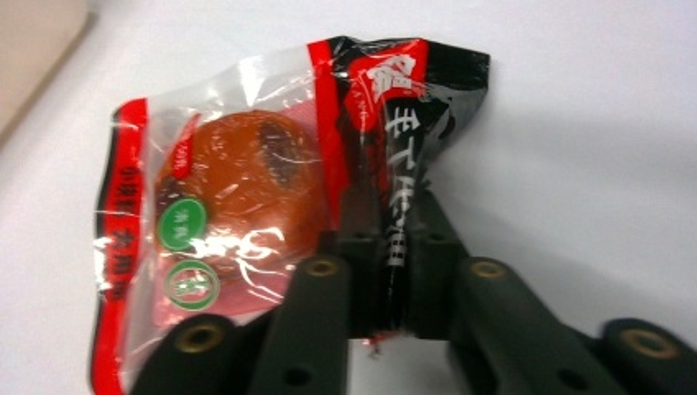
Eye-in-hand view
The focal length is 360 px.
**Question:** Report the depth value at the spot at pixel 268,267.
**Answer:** 93 mm

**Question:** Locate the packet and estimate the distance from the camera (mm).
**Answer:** 247,180, 117 mm

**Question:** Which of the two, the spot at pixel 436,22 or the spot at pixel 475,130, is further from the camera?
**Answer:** the spot at pixel 436,22

